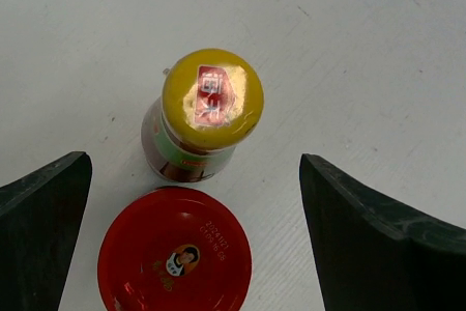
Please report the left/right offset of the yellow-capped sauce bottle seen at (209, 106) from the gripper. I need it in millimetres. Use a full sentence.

The lateral shift required before the jaws line up with the yellow-capped sauce bottle seen at (209, 106) is 6 mm to the right.

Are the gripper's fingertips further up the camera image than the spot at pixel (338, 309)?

Yes.

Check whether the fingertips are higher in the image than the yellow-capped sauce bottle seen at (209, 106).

No.

